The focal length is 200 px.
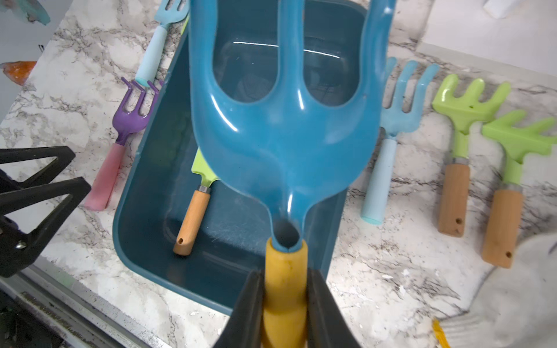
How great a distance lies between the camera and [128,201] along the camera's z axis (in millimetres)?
230

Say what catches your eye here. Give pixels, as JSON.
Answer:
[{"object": "hand rake", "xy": [283, 136]}]

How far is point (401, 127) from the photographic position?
10.16 inches

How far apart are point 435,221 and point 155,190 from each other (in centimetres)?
36.1

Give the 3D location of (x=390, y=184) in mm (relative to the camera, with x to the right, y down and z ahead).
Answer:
(145, 15, 255)

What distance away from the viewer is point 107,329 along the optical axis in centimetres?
28.6

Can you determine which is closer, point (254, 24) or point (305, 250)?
point (305, 250)

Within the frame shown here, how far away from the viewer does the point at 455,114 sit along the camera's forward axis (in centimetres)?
25.3

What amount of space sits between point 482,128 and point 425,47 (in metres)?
0.126

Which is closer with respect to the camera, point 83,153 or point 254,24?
point 254,24

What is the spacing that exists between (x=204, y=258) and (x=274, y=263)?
0.703 ft

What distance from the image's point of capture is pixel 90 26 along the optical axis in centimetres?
38.9

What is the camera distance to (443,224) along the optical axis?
223 mm

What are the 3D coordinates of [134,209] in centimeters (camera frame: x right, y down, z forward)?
(-17.7, 4.2, 23.8)

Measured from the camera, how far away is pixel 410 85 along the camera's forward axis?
275 millimetres

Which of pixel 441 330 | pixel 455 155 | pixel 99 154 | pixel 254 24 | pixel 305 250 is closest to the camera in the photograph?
pixel 305 250

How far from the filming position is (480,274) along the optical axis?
22.4 centimetres

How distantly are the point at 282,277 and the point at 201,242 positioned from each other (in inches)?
8.97
